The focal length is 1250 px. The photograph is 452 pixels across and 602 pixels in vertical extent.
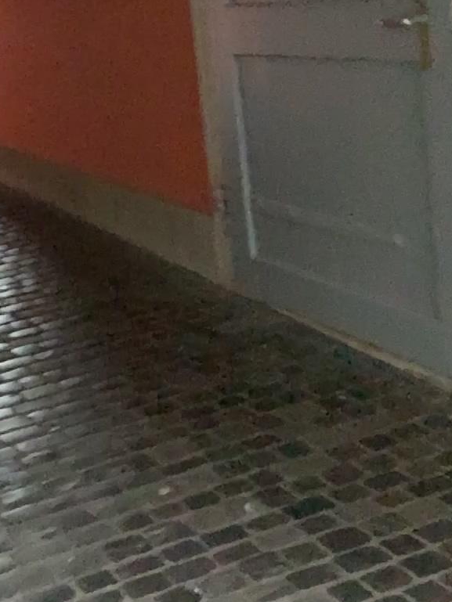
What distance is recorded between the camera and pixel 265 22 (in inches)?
156

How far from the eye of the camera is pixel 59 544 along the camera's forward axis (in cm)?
287

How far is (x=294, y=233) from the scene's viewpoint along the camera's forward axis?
413cm

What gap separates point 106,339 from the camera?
4191 mm

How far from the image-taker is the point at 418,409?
3442 millimetres

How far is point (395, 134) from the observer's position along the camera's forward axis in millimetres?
3481

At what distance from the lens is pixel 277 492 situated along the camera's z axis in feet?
10.0

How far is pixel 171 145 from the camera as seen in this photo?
189 inches

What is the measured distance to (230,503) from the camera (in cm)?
301
